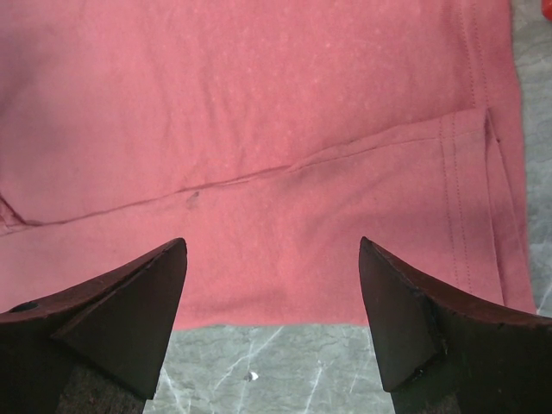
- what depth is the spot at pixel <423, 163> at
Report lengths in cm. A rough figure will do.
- It's about 19 centimetres away.
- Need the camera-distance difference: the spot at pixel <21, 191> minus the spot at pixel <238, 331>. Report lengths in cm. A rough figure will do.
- Close to 5 centimetres.
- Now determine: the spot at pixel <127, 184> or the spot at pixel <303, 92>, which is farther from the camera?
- I'd go with the spot at pixel <127, 184>.
